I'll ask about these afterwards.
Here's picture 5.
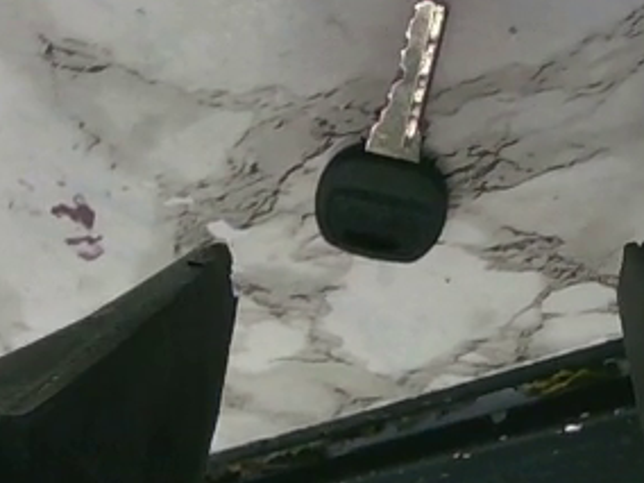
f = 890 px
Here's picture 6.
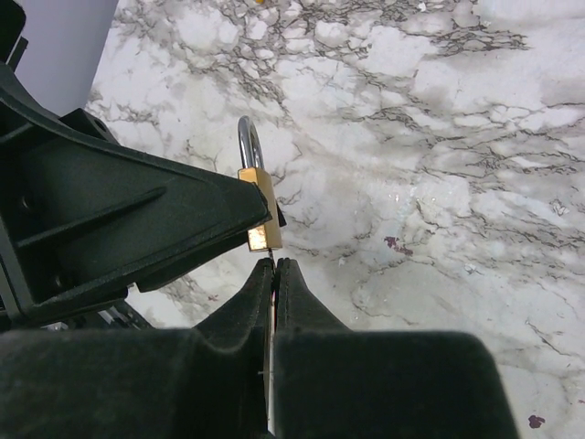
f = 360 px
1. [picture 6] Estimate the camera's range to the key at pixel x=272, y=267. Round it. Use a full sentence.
The camera depth at the key at pixel x=272, y=267 is 0.14 metres.
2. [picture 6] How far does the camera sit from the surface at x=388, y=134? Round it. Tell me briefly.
The surface at x=388, y=134 sits 0.30 metres from the camera.
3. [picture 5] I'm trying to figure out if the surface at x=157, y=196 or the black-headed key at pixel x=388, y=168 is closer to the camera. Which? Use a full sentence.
Of the two, the surface at x=157, y=196 and the black-headed key at pixel x=388, y=168, the one nearest the camera is the black-headed key at pixel x=388, y=168.
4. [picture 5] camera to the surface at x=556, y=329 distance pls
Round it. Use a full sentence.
From the lens, the surface at x=556, y=329 is about 0.21 metres away.
